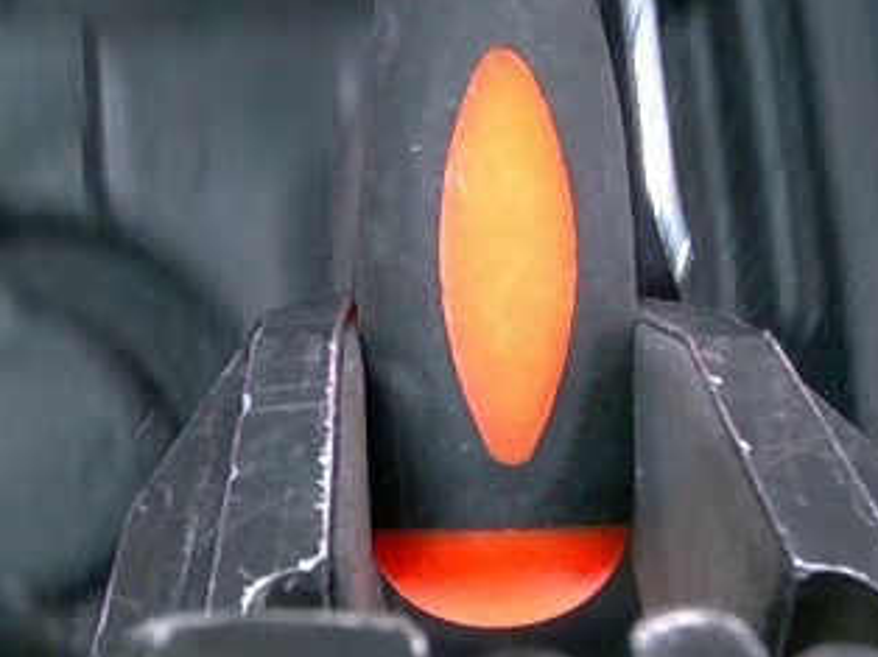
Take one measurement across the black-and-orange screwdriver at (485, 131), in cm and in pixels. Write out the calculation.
Actual span ~ 2.1 cm
Endpoints: (367, 131), (622, 131)
Span in pixels = 622 - 367 = 255 px
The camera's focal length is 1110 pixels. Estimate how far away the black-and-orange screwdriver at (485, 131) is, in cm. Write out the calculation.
Depth = focal length * actual span / span in pixels = 1110 * 2.1 / 255 = 9.1 cm
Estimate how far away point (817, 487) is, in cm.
6.5
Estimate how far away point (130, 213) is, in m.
0.126
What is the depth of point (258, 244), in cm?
12.7
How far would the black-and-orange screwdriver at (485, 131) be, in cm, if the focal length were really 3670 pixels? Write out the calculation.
Depth = focal length * actual span / span in pixels = 3670 * 2.1 / 255 = 30.2 cm
